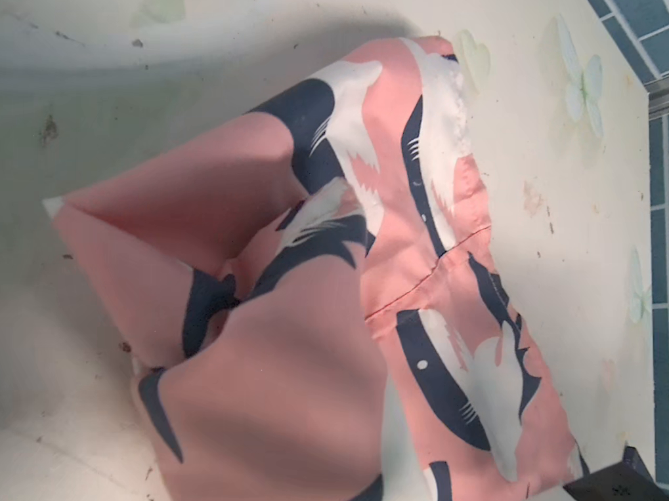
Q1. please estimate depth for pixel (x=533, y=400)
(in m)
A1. Approx. 0.241 m

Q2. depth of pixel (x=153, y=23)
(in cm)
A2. Approx. 16.1 cm

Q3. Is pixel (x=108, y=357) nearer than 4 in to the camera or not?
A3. No

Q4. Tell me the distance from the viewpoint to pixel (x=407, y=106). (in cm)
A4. Approx. 19.4 cm

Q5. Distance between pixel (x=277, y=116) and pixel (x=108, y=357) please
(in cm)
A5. Approx. 8.7 cm

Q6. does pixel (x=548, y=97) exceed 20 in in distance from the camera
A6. No

